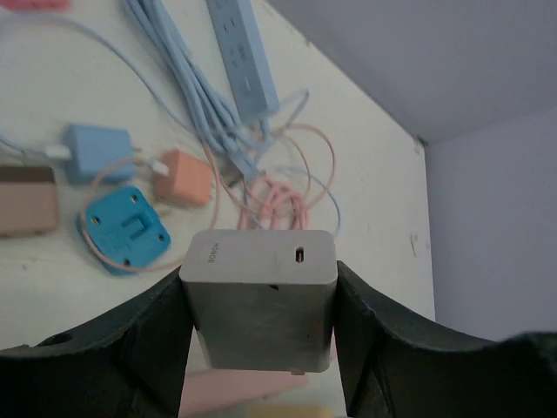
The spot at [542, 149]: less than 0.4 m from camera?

no

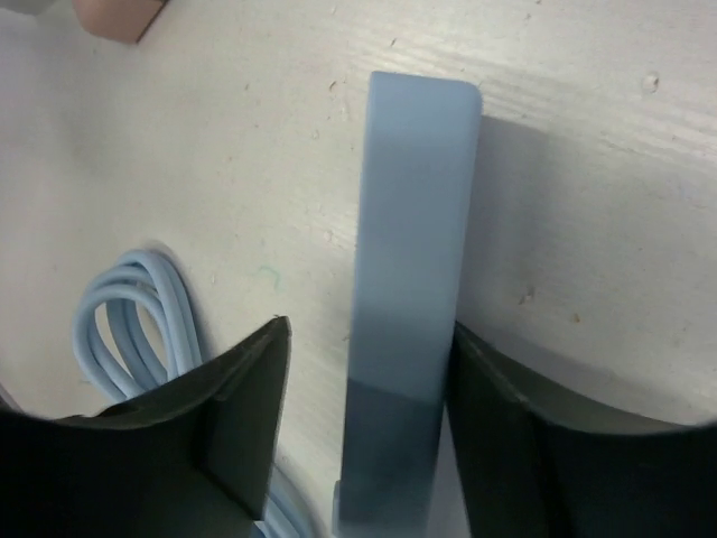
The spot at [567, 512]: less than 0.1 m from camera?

yes

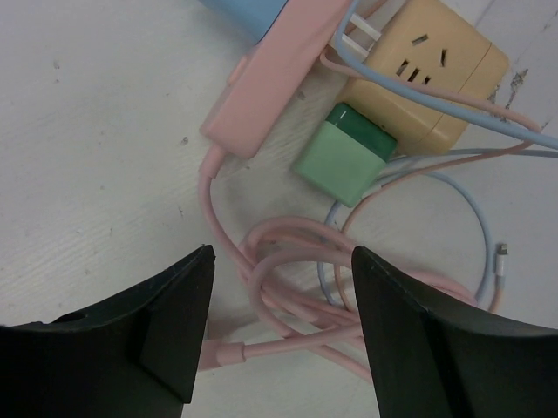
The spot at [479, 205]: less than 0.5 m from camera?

yes

